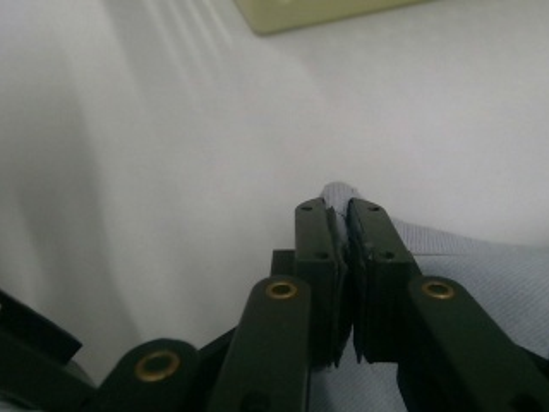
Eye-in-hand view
Which is nearer to us in this shot, pixel [364, 352] or pixel [428, 110]? Pixel [364, 352]
How much distance separates the camera from pixel [36, 239]? 12.3 centimetres
Estimate the camera's range to pixel [488, 234]. 13.6 centimetres
